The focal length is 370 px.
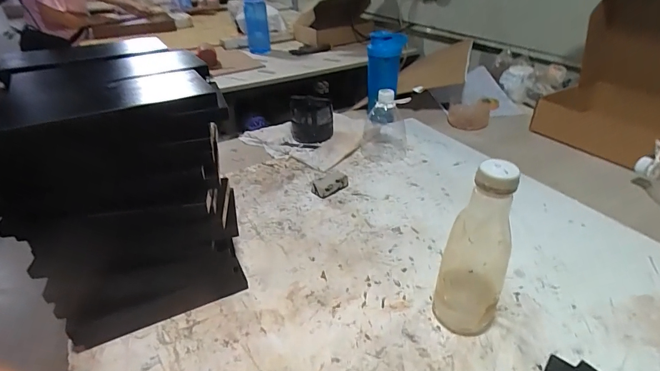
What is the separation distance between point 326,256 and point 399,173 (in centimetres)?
29.0

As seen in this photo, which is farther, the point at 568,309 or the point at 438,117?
the point at 438,117

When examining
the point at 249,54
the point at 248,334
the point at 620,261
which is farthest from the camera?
the point at 249,54

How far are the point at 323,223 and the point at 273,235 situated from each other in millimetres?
91

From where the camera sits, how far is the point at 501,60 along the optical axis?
3.668 ft

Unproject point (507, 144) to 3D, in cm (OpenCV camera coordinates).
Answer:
(42.8, -10.0, 89.9)

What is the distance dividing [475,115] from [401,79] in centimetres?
41.8

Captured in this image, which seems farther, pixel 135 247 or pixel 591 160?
pixel 591 160

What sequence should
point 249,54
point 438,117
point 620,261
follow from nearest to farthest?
point 620,261 → point 438,117 → point 249,54

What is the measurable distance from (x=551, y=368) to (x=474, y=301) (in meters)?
0.099

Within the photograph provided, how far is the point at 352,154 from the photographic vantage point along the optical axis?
864mm

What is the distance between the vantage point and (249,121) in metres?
1.808

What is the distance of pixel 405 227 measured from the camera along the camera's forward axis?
2.137 feet

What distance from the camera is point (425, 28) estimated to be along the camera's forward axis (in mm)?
1561

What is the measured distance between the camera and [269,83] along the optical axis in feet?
5.198

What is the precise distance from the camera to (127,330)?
1.555 feet

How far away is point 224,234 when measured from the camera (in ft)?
1.548

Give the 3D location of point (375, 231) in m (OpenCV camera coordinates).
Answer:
(0.079, 0.080, 0.651)

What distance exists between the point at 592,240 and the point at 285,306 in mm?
507

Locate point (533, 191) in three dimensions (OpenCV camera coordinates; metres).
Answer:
(0.385, 0.012, 0.705)

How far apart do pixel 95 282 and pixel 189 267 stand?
0.337 ft

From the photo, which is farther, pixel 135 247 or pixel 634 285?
pixel 634 285

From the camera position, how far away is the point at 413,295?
52.7 centimetres
